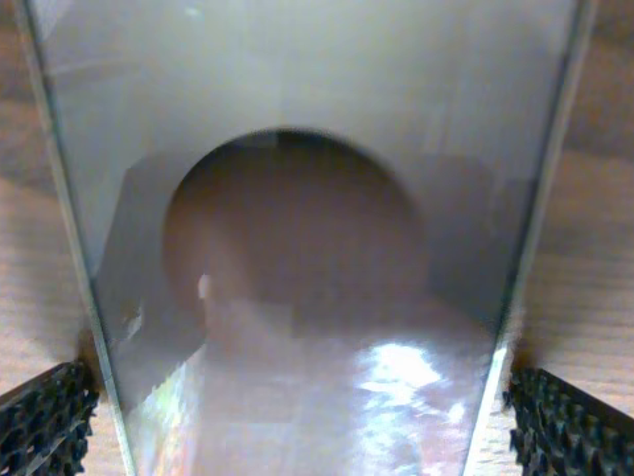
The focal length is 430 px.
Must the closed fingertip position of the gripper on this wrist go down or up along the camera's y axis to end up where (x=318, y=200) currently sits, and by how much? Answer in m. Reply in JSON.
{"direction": "up", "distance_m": 0.041}

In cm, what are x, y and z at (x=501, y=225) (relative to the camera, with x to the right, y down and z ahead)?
(3.4, -0.2, 8.0)

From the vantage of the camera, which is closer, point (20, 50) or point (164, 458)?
point (20, 50)

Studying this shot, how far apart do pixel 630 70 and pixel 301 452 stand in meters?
0.10

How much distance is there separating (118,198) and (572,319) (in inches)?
3.66

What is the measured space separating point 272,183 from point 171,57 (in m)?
0.03

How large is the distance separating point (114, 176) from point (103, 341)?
3.8cm

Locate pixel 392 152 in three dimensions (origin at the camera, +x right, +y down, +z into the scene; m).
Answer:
(0.013, -0.015, 0.074)

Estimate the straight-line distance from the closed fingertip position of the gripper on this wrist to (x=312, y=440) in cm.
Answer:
1.7

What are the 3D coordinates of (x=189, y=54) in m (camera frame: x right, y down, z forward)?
(-0.020, -0.029, 0.068)

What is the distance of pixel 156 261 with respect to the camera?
0.08m

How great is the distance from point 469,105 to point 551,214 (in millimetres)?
26

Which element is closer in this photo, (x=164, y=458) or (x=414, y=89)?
(x=414, y=89)

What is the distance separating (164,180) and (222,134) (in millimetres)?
14

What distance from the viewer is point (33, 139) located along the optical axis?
0.07m

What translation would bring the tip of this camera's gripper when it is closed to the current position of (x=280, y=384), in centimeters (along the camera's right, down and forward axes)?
(-0.6, -0.1, 0.1)

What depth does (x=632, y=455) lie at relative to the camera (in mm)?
62

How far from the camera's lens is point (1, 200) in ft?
0.26

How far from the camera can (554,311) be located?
8.7 centimetres

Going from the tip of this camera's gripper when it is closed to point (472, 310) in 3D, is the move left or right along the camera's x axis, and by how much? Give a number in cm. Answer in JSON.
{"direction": "right", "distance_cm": 3.3}

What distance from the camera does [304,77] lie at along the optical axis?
0.07m

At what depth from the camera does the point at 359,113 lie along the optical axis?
0.07 meters

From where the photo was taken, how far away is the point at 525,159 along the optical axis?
0.245 feet

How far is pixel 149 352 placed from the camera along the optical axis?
0.09m

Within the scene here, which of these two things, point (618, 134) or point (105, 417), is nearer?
point (618, 134)
